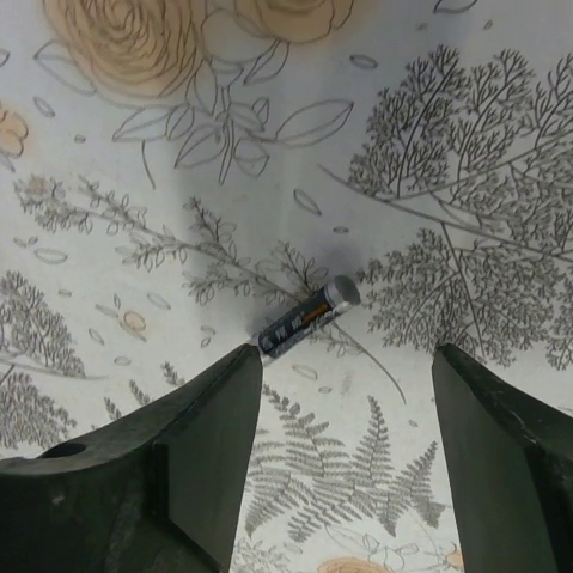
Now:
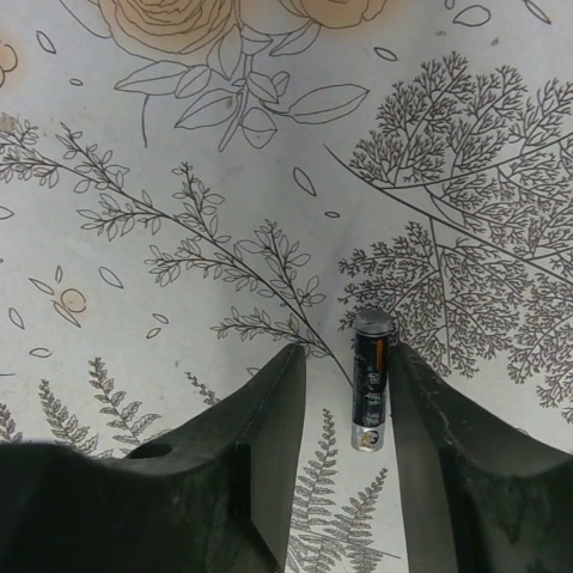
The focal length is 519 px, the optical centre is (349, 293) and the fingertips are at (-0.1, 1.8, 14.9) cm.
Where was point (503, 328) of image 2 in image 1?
[536, 321]
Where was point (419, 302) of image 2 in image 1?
[443, 302]
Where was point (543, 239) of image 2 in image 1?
out of view
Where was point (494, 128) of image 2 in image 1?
[500, 123]
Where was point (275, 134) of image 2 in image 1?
[269, 161]
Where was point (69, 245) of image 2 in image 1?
[118, 278]
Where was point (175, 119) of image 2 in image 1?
[173, 159]
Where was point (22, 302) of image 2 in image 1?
[96, 324]
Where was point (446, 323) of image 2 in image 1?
[475, 320]
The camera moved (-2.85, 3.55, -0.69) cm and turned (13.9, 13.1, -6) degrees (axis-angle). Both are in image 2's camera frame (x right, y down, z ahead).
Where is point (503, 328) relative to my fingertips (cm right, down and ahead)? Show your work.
In image 1: (536, 321)
Lens distortion: small
With the camera's turn undone = (536, 321) rotated by (-13.9, -13.1, 6) degrees = (405, 460)
Shift in y = 460 - 328 = 132 px
Pixels from centre = 460 - 293 = 167 px
Depth = (focal length × move down - pixels from centre × move ahead) / shift = (519 × 3.55 - 167 × (-0.69)) / 132 = (1842.45 - (-115.23)) / 132 = 1957.68 / 132 = 14.8 cm
Right of the camera = (x - centre x) × depth / focal length = (503 - 349) × 14.8 / 519 = 4.4 cm
Down from the camera = (y - centre y) × depth / focal length = (328 - 293) × 14.8 / 519 = 1.0 cm
From the fingertips = (right, down, depth) - fingertips = (4.4, 1.0, 14.8) - (-0.1, 1.8, 14.9) = (4.5, -0.8, -0.1) cm
Between the fingers? maybe
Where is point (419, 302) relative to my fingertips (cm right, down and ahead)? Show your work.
In image 1: (443, 302)
Lens distortion: small
With the camera's turn undone = (443, 302) rotated by (-13.9, -13.1, 6) degrees = (316, 434)
Shift in y = 434 - 302 = 132 px
Pixels from centre = 434 - 293 = 141 px
Depth = (focal length × move down - pixels from centre × move ahead) / shift = (519 × 3.55 - 141 × (-0.69)) / 132 = (1842.45 - (-97.29)) / 132 = 1939.74 / 132 = 14.7 cm
Right of the camera = (x - centre x) × depth / focal length = (419 - 349) × 14.7 / 519 = 2.0 cm
Down from the camera = (y - centre y) × depth / focal length = (302 - 293) × 14.7 / 519 = 0.3 cm
From the fingertips = (right, down, depth) - fingertips = (2.0, 0.3, 14.7) - (-0.1, 1.8, 14.9) = (2.1, -1.5, -0.2) cm
Between the fingers? maybe
